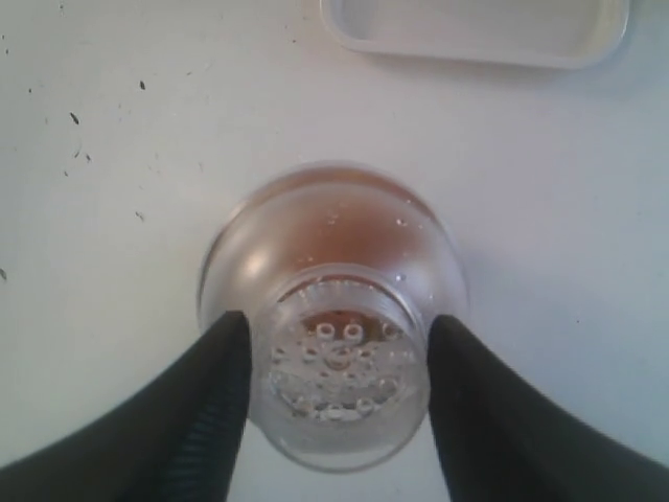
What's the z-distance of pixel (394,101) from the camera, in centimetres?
32.1 centimetres.
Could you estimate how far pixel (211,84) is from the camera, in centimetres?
33.7 centimetres.
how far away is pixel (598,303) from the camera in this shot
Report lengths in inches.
12.0 inches.
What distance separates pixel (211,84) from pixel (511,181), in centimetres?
20.0 centimetres.
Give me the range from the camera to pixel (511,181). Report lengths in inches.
12.3 inches.
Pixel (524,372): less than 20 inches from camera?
Yep.
